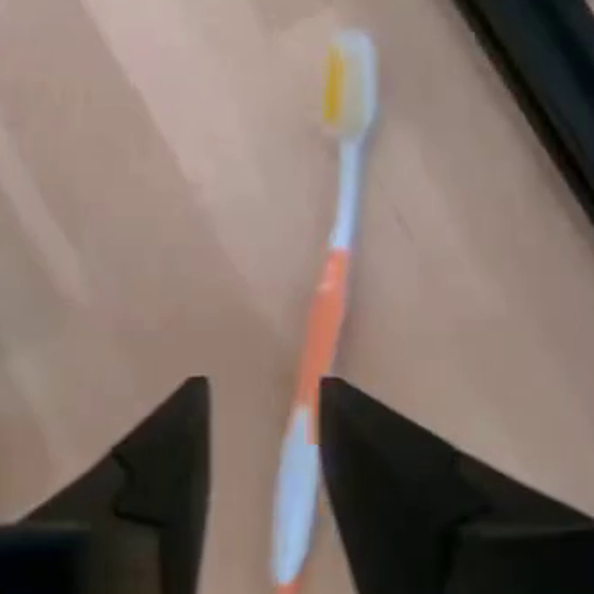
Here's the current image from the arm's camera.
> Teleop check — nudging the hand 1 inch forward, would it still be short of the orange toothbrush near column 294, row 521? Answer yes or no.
yes
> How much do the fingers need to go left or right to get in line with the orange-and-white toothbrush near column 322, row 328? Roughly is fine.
1 inch right
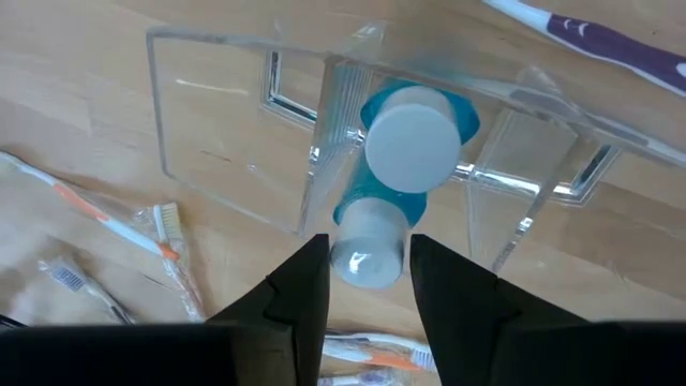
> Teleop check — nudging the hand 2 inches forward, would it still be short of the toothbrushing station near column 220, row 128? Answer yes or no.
yes
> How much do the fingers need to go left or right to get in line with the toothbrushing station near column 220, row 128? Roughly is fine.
3 inches left
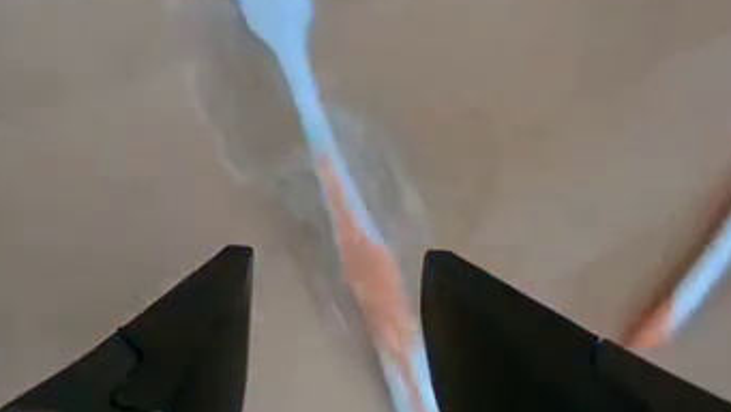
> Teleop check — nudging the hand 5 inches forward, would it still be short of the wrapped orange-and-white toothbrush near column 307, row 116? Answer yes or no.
no
